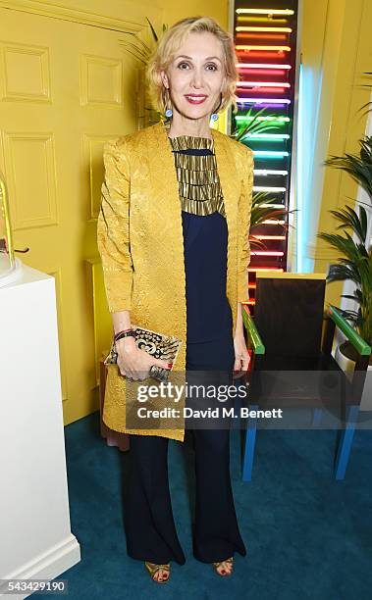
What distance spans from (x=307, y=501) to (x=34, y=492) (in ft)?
3.81

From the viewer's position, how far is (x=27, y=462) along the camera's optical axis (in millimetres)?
1660

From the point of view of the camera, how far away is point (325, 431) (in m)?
2.72

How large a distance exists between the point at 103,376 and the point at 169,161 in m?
1.28

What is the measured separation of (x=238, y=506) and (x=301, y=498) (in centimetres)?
29

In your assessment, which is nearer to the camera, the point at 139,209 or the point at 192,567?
the point at 139,209

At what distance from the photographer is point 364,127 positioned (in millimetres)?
2906

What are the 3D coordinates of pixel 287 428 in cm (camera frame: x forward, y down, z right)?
(273, 68, 53)

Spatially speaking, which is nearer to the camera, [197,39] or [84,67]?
[197,39]

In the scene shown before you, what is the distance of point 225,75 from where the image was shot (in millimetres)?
1488

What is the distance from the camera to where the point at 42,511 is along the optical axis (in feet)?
5.73

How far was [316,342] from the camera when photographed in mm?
2662

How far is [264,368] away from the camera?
2.46 metres

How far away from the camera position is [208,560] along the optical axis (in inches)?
72.7

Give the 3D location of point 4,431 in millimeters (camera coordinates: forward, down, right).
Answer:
(1572, 397, -547)

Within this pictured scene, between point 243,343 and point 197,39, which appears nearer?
point 197,39

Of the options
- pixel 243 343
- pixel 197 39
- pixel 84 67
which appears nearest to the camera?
pixel 197 39

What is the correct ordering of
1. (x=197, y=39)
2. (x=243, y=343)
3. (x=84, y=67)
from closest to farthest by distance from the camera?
(x=197, y=39), (x=243, y=343), (x=84, y=67)

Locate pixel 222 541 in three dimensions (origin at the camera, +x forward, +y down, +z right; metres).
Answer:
(1.83, 0.85, 0.13)

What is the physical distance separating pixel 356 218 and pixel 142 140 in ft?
5.81

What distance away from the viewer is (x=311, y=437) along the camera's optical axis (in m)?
2.67

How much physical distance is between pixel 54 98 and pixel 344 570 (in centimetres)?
221

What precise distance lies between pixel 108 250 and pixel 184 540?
1.18 metres
